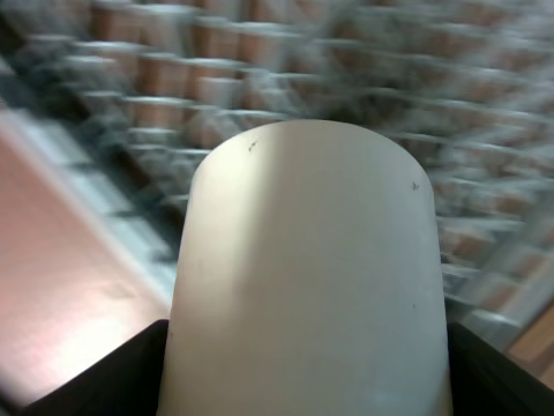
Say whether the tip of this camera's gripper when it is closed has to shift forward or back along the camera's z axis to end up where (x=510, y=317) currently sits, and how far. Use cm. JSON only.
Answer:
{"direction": "forward", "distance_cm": 18.4}

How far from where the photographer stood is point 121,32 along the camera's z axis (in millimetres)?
301

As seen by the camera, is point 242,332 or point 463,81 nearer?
point 242,332

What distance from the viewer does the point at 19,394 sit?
31.2 centimetres

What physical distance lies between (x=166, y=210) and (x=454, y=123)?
0.898ft

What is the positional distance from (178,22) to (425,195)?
289mm

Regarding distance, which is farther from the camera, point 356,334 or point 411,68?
point 411,68

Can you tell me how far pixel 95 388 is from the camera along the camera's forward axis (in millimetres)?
65

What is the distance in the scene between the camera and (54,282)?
317 mm

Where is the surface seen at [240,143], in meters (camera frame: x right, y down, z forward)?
(-0.008, -0.014, 0.085)

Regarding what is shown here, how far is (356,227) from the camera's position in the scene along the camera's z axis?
0.242ft

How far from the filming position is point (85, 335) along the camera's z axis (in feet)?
1.047

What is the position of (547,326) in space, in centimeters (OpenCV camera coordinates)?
(28.7, 12.6, 37.0)

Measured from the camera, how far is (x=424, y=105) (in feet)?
1.123

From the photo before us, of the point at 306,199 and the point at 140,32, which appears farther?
the point at 140,32

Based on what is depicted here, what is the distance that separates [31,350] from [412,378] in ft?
1.119

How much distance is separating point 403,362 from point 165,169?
277mm

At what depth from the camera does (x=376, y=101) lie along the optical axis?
1.109ft

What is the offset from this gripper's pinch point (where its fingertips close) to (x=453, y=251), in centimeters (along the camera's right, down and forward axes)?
(16.4, 0.8, 25.6)

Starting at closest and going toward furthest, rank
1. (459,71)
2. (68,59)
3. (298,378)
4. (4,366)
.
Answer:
1. (298,378)
2. (68,59)
3. (4,366)
4. (459,71)

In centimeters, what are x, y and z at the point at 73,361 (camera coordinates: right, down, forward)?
(-16.5, 12.5, 31.8)

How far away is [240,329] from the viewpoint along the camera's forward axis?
6.8 cm

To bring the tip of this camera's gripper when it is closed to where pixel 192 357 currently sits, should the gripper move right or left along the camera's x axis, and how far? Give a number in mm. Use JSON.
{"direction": "left", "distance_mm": 23}

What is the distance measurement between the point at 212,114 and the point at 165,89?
0.042 m

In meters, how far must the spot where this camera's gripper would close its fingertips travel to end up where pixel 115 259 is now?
0.265

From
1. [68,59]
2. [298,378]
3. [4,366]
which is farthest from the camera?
[4,366]

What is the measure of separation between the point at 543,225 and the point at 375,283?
0.351 metres
